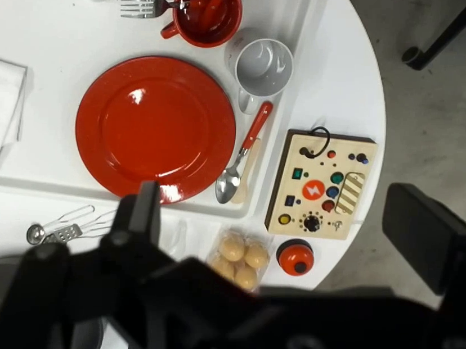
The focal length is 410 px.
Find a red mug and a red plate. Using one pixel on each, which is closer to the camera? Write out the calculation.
Red mug: pixel (206, 23), depth ≈ 57.7 cm
Red plate: pixel (156, 117), depth ≈ 66.0 cm
Comparison: 57.7 < 66.0
Closer: red mug
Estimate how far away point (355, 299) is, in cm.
9.6
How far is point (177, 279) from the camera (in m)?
0.093
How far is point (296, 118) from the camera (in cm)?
68.0
